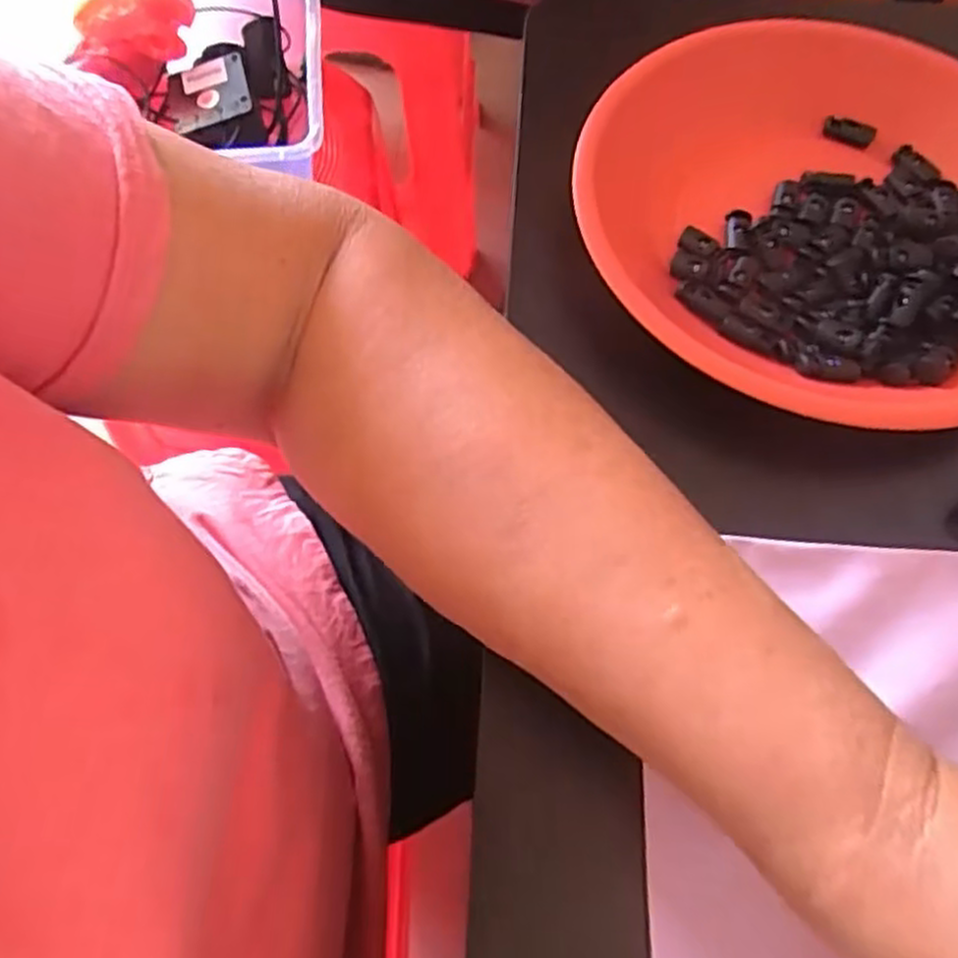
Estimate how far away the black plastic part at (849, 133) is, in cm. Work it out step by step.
Edges: (823, 123), (874, 141)
True size ≈ 2.4 cm
Apparent size = √((874 - 823)² + (141 - 123)²) = 54 px
Focal length ≈ 780 px
Depth = focal length · true size / apparent size = 780 · 2.4 / 54 = 34.7 cm
